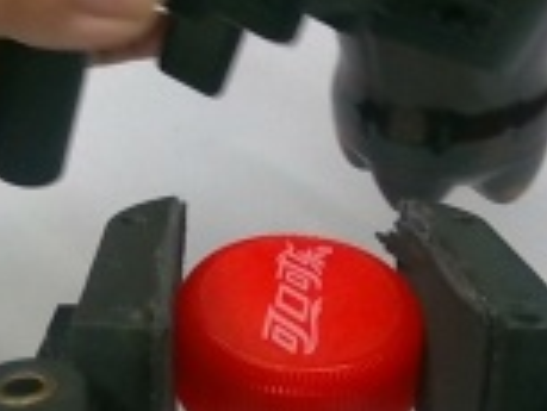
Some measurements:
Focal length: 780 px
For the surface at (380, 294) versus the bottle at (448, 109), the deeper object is the bottle at (448, 109).
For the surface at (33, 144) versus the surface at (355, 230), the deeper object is the surface at (355, 230).
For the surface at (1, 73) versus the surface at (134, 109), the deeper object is the surface at (134, 109).
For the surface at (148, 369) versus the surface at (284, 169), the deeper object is the surface at (284, 169).
